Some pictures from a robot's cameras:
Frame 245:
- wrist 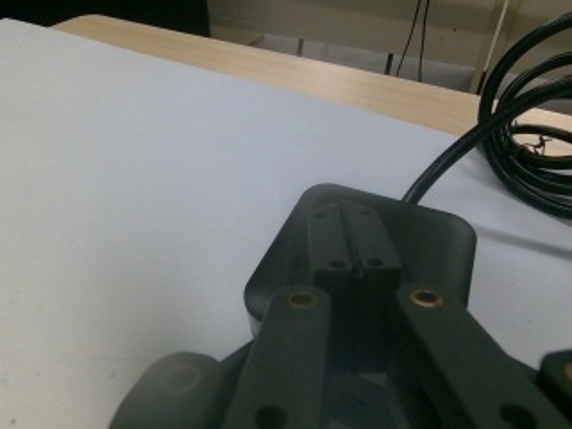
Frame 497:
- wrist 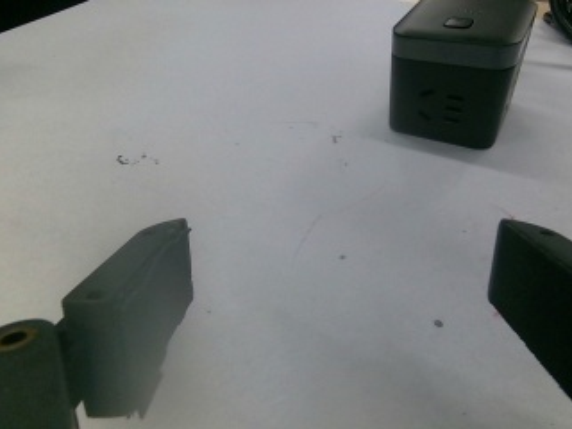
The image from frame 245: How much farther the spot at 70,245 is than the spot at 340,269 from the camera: 12.4 centimetres.
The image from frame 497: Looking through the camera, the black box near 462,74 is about 17.9 centimetres away.
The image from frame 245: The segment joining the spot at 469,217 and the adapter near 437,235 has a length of 9.6 centimetres.
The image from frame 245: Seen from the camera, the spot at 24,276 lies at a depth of 19.3 centimetres.
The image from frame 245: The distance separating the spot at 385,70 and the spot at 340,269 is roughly 138.5 centimetres.
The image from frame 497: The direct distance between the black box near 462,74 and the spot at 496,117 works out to 2.9 centimetres.
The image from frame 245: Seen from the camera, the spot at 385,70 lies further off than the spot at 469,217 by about 112.2 centimetres.
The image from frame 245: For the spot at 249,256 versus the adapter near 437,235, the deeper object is the spot at 249,256.
